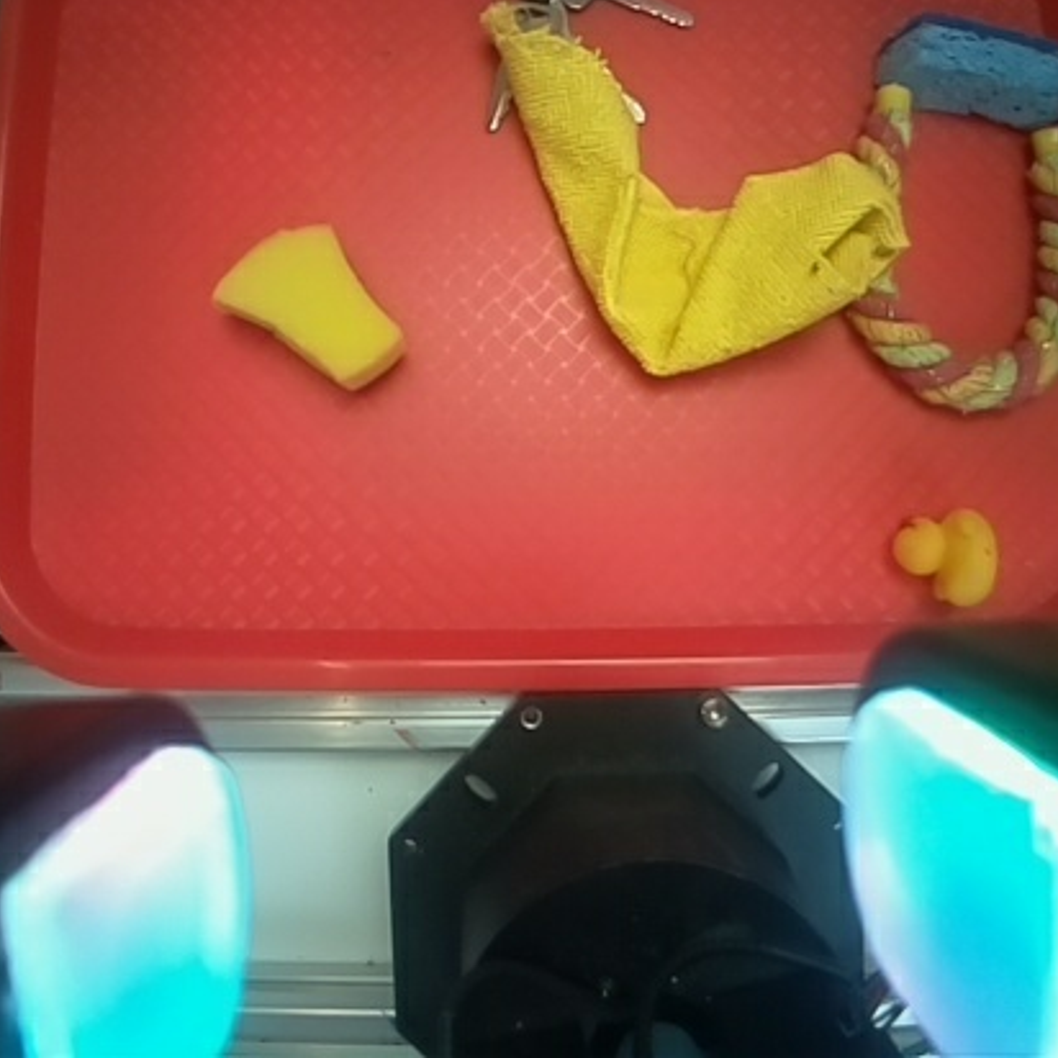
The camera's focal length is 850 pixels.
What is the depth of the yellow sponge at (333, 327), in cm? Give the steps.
Real span: about 5.6 cm
Edge pixels: (255, 248), (380, 374)
Apparent span = sqrt((380 - 255)^2 + (374 - 248)^2) = 177 px
Depth = focal length * real span / apparent span = 850 * 5.6 / 177 = 26.9 cm
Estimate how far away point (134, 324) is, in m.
0.296
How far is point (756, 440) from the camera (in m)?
0.293
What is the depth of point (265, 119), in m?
0.304
